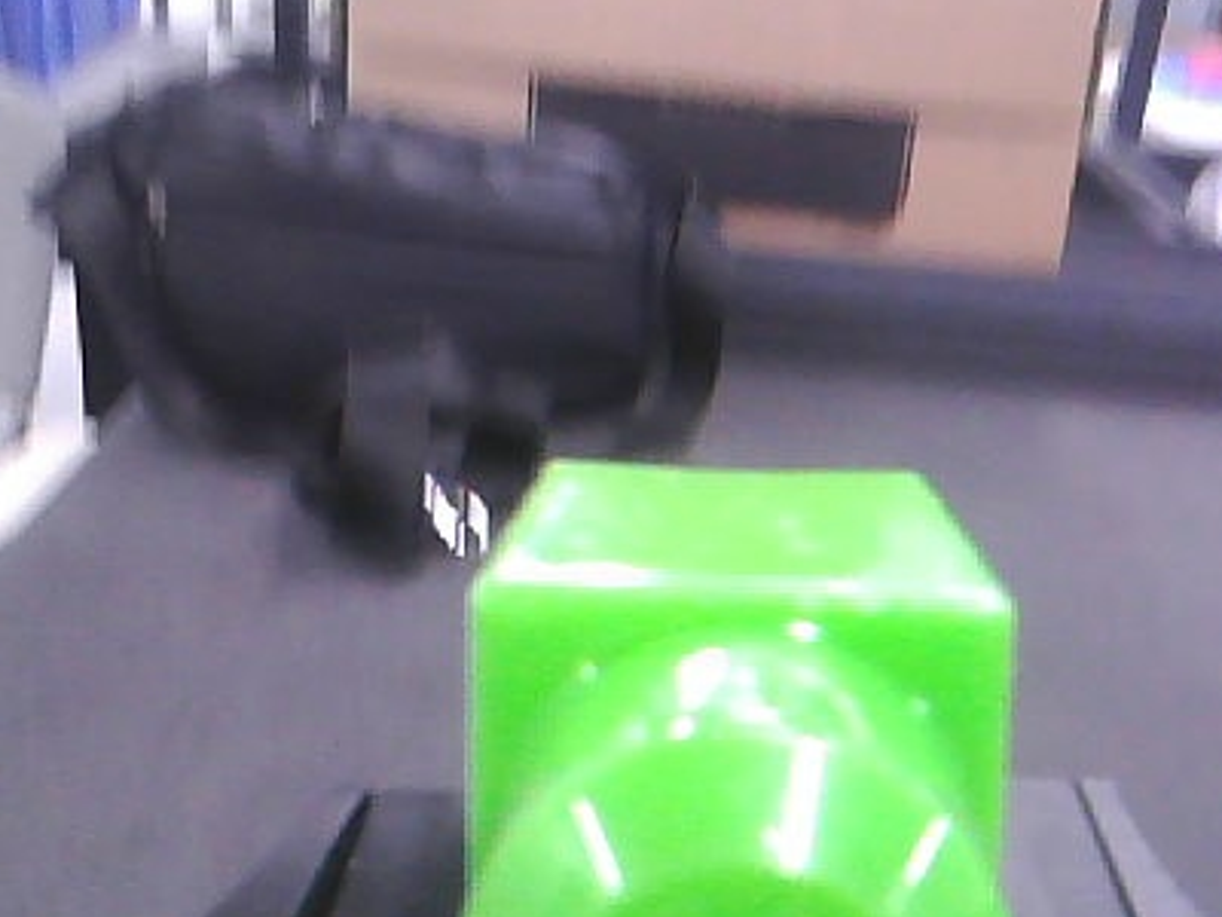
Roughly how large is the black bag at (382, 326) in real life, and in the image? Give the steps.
Physical size ≈ 33.1 cm
Opposite edges: (77, 278), (714, 379)
Size in the image = √((714 − 77)² + (379 − 278)²) = 645 px
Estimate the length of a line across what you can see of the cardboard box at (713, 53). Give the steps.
Physical size ≈ 45.0 cm
Opposite edges: (348, 17), (1090, 91)
Size in the image = √((1090 − 348)² + (91 − 17)²) = 746 px
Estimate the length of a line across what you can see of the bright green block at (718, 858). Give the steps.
Physical size ≈ 2.9 cm
Opposite edges: (471, 858), (997, 858)
Size in the image = 997 − 471 = 526 px
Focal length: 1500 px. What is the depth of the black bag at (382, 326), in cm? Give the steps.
Depth = focal length × physical size ÷ size in the image = 1500 × 33.1 ÷ 645 = 77.0 cm
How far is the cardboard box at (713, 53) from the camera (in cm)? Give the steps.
Depth = focal length × physical size ÷ size in the image = 1500 × 45.0 ÷ 746 = 90.5 cm
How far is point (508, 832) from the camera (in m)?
0.080
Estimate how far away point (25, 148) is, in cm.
112.4
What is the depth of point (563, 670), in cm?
8.8
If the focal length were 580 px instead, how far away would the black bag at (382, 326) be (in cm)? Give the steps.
Depth = focal length × physical size ÷ size in the image = 580 × 33.1 ÷ 645 = 29.8 cm
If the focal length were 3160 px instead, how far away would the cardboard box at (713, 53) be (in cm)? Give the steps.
Depth = focal length × physical size ÷ size in the image = 3160 × 45.0 ÷ 746 = 190.6 cm
